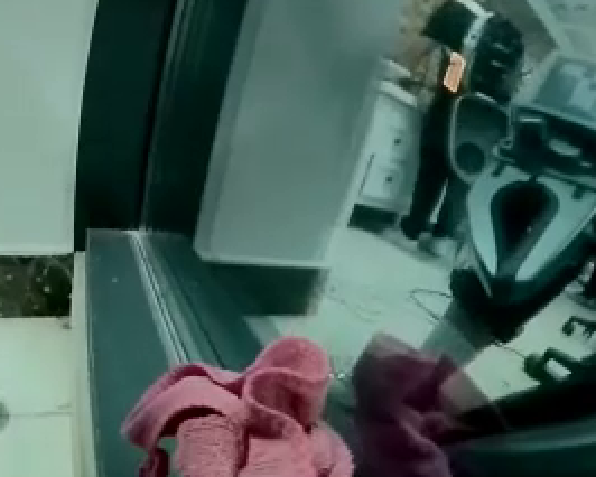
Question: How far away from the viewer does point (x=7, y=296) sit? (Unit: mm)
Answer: about 396 millimetres

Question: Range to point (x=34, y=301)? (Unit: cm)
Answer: about 42.1 centimetres

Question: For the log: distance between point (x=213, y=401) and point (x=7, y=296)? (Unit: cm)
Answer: about 50.5 centimetres

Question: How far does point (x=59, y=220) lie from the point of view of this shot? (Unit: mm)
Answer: about 426 millimetres

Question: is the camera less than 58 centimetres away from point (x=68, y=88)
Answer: yes

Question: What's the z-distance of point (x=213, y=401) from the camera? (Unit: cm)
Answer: about 9.8 centimetres

